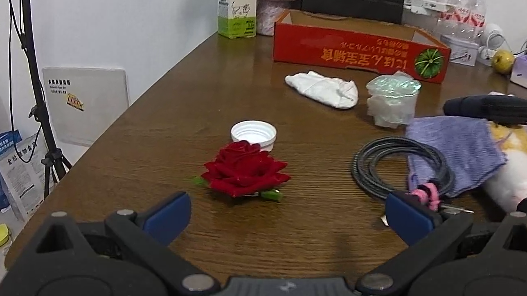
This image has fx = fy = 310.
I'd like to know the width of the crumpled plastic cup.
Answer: 58 millimetres
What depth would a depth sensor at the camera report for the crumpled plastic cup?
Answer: 317 millimetres
